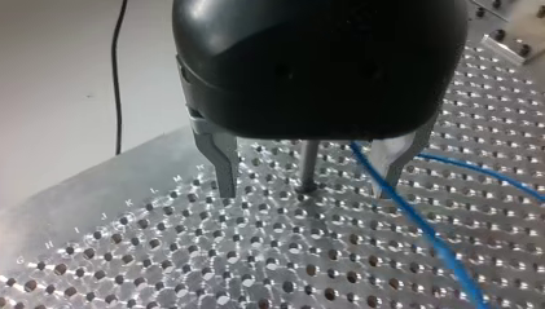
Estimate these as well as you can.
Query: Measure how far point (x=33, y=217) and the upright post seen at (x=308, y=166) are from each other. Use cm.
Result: 20.9 centimeters.
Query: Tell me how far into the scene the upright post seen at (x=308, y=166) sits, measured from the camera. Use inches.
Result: 11.3 inches.
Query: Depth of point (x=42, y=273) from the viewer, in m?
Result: 0.269 meters.
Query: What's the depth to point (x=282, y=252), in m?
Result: 0.278 meters.
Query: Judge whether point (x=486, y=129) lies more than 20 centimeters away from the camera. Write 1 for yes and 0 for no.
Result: 1
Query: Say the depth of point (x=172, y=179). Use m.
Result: 0.316 meters.
